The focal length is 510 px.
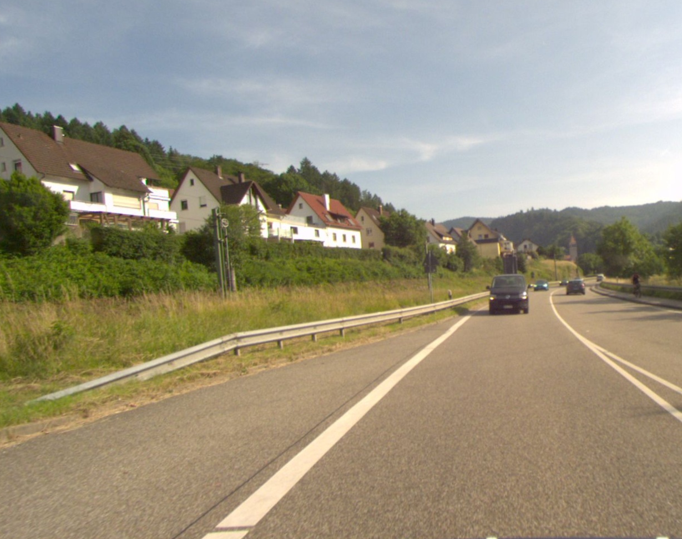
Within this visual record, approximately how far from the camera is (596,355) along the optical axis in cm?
989

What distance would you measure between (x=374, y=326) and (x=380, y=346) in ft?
15.0

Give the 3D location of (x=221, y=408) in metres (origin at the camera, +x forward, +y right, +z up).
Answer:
(8.18, -1.56, -2.05)

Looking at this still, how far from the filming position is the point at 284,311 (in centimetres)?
1852

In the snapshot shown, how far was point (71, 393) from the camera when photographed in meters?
9.19

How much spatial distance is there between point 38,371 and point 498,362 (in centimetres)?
774

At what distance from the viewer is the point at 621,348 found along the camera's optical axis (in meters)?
10.6

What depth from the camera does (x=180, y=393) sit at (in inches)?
364

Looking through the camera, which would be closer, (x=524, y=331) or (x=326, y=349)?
(x=326, y=349)

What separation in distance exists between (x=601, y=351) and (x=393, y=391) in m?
5.69

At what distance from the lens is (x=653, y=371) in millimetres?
7885

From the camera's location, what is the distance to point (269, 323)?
16448mm

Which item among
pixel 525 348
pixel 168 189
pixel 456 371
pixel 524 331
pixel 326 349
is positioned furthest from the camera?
pixel 168 189

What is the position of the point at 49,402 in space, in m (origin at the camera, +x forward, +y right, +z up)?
(8.39, -3.73, -1.85)

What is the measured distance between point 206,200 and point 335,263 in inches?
772

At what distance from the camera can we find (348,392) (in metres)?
8.38

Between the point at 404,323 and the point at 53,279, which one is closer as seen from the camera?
the point at 404,323

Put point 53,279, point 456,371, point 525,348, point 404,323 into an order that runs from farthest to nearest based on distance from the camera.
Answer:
point 53,279 > point 404,323 > point 525,348 > point 456,371

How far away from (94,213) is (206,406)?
153 ft

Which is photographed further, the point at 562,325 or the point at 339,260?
the point at 339,260

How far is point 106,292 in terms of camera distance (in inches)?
1447

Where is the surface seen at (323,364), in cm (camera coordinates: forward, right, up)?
(1181, -20, -212)

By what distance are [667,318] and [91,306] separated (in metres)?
31.9
